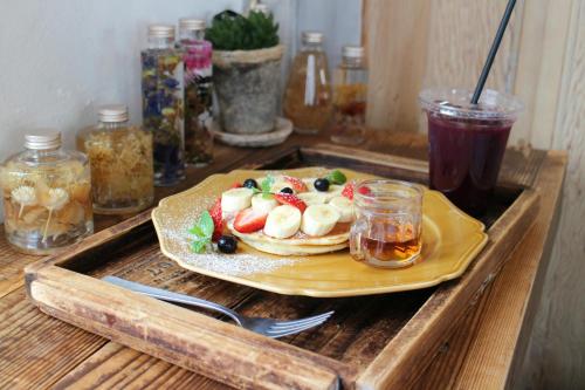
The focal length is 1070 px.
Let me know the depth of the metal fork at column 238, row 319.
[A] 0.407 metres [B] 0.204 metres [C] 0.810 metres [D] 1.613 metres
[C] 0.810 metres

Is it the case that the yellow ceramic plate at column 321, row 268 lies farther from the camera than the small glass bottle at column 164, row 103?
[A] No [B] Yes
[A] No

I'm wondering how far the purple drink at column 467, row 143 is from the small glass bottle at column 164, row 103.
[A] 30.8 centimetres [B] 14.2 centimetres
[A] 30.8 centimetres

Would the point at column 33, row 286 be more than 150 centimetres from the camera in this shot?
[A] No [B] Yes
[A] No

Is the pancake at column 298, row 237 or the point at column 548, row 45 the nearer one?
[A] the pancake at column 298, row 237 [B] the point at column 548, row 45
[A] the pancake at column 298, row 237

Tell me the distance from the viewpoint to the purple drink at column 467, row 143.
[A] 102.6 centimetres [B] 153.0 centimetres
[A] 102.6 centimetres

